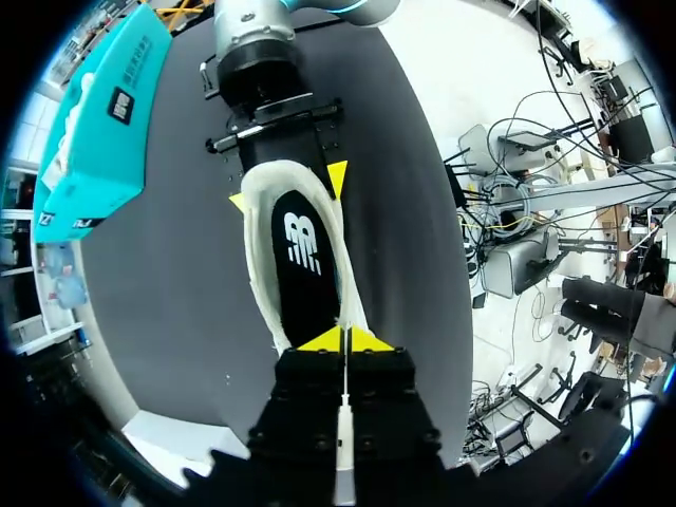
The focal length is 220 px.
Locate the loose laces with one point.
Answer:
(344, 408)

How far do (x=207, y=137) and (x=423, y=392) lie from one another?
46.6 cm

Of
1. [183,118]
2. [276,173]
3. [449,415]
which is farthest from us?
[449,415]

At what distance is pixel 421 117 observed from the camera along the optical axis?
0.244 meters

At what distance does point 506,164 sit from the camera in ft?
2.306

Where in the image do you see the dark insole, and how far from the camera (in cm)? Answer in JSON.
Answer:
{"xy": [301, 248], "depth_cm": 20.1}

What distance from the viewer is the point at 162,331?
9.22 inches

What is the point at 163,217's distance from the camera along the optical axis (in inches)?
8.98

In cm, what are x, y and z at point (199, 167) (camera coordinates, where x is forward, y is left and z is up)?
(22.9, 18.5, 10.5)

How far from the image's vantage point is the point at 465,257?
0.256 meters

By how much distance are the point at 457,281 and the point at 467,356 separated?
12.4 cm

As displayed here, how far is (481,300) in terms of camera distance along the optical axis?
40.57 inches

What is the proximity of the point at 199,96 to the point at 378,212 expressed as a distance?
1.043 ft

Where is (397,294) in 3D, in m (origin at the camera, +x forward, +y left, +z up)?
(0.251, -0.064, -0.053)

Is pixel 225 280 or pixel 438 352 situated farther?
pixel 438 352

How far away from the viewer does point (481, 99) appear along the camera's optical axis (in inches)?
41.49

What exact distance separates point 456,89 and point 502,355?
1816 mm

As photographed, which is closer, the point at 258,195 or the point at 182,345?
the point at 258,195

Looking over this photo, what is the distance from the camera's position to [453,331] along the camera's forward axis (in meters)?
0.259
